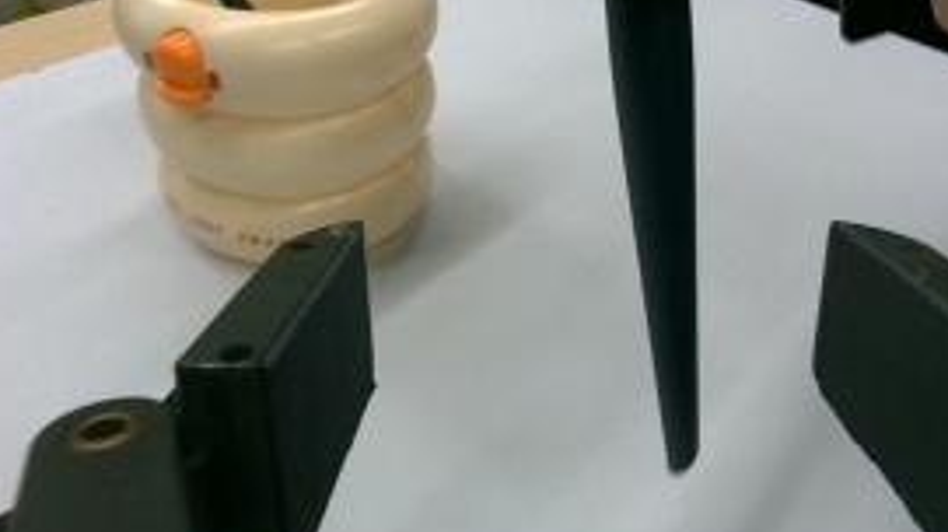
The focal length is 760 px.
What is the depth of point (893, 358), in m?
0.088
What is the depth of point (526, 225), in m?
0.310
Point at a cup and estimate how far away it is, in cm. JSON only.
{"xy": [285, 85], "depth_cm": 22.1}
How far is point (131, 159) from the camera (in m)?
0.318
